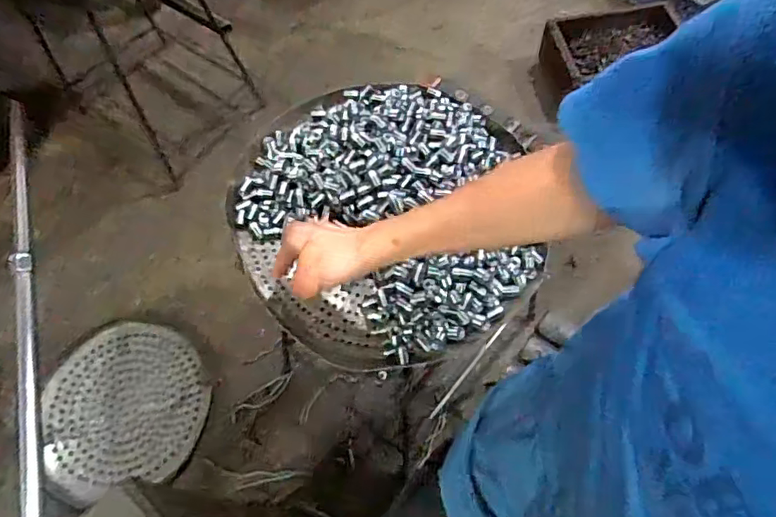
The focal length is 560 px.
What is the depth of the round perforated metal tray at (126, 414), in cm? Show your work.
Edges: (105, 324), (105, 493)
Physical size ≈ 38.6 cm
Size in pixels = 493 − 324 = 169 px
Distance from the camera = focal length × physical size / size in pixels = 560 × 38.6 / 169 = 127.9 cm
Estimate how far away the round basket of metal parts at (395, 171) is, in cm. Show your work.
Edges: (236, 250), (546, 250)
Physical size ≈ 38.7 cm
Size in pixels = 546 − 236 = 310 px
Distance from the camera = focal length × physical size / size in pixels = 560 × 38.7 / 310 = 69.9 cm
